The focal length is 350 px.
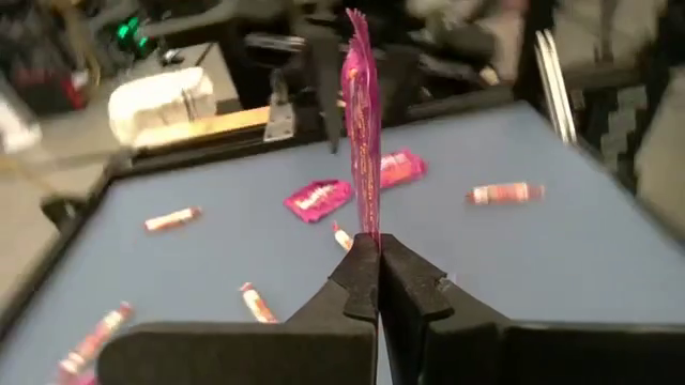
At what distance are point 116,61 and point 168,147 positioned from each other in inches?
164.23

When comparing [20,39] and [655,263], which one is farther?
[20,39]

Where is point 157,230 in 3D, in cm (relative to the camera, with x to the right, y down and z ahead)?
(-26.5, 4.9, 48.9)

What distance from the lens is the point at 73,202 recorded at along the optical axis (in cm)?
54.4

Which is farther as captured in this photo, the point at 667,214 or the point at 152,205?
the point at 152,205

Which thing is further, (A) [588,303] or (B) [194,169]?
(B) [194,169]

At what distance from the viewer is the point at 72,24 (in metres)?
3.458

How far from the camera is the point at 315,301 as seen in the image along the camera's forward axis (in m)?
0.065

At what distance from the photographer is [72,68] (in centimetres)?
356.5

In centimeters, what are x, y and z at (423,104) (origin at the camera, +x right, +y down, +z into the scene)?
(13.4, -15.7, 59.6)

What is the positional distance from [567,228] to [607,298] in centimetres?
8.5

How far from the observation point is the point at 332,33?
0.236 meters

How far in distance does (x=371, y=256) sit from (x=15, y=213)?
2.962 m

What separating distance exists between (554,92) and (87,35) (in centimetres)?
452.5

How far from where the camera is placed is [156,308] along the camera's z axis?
38.8 cm

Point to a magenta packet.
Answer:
(361,128)

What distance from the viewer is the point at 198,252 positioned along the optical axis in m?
0.442

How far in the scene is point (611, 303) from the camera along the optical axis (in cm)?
30.6
